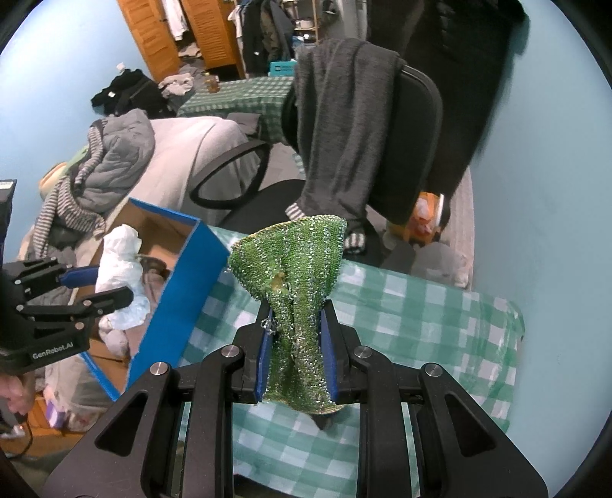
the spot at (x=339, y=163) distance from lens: 22 in
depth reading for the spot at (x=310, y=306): 4 in
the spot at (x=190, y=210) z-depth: 41 in
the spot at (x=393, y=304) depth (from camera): 13 in
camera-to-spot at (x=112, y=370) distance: 11 in
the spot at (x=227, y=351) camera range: 3 in
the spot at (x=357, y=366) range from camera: 3 in
